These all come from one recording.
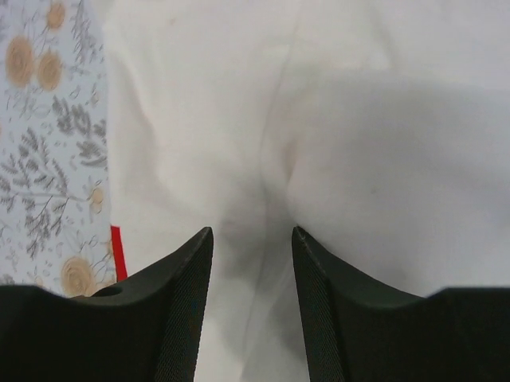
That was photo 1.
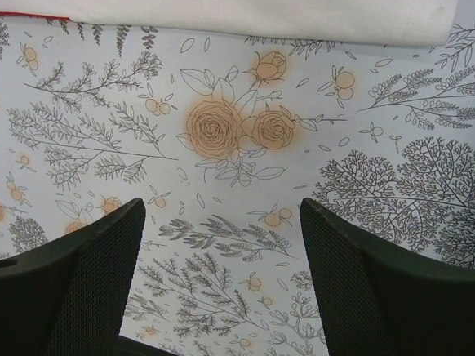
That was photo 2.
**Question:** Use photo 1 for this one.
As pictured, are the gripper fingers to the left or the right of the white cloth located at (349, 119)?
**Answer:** left

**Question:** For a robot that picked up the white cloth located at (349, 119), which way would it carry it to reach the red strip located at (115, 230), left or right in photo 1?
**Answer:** left

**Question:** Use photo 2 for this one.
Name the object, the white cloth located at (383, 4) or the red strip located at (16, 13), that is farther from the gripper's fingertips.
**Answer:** the red strip

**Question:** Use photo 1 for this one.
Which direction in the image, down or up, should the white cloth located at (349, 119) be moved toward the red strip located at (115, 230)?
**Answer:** down

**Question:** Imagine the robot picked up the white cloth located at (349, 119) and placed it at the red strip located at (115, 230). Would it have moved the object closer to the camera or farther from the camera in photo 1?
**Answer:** farther

